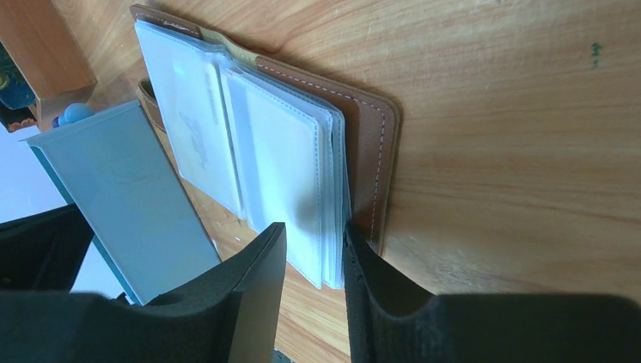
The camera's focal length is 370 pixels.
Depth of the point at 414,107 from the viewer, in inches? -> Roughly 4.0 in from the viewpoint.
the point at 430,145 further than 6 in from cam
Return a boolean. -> false
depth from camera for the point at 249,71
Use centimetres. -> Roughly 13.6 cm from the viewpoint.
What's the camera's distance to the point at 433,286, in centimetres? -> Somewhere near 13.2 cm.
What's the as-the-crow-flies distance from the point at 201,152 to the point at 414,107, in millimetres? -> About 129 mm.
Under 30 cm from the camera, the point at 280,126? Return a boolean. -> true
